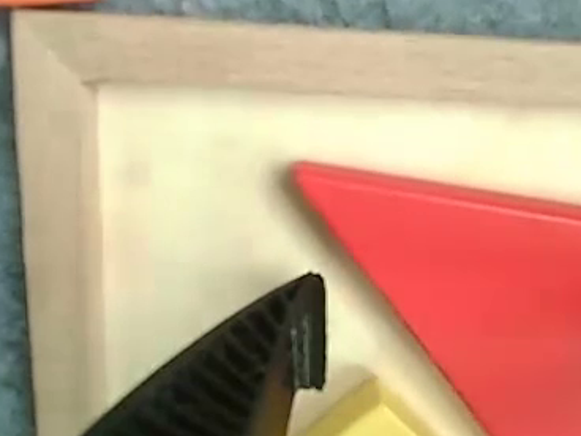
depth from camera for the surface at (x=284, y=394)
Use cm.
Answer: 10.8cm
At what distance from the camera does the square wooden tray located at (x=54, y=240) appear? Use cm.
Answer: 12.2cm
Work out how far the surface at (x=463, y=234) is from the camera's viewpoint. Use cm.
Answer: 11.8cm
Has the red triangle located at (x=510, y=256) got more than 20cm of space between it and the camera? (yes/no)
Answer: no
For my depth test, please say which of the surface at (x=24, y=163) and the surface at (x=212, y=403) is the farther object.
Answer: the surface at (x=24, y=163)
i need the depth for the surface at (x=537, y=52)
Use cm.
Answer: 11.1cm
